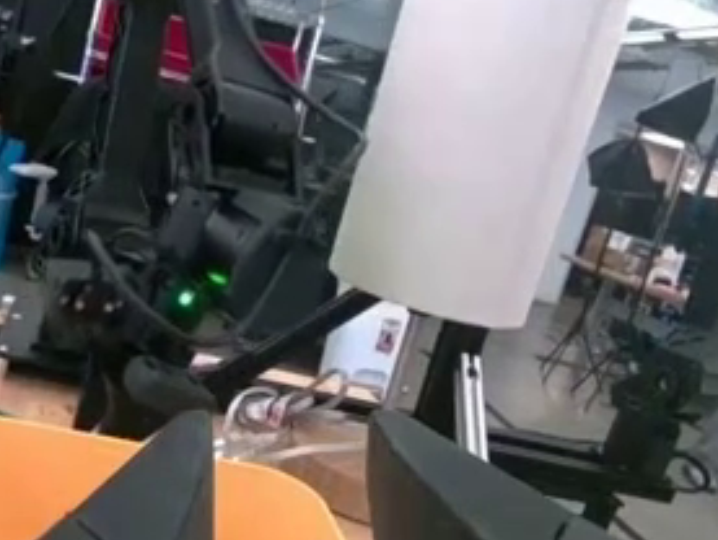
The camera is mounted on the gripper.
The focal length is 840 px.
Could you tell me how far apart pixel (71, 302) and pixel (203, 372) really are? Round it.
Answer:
25 centimeters
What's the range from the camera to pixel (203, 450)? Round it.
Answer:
9 centimeters
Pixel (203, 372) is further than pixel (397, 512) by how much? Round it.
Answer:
70 centimeters
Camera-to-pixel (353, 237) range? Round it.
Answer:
65 centimeters
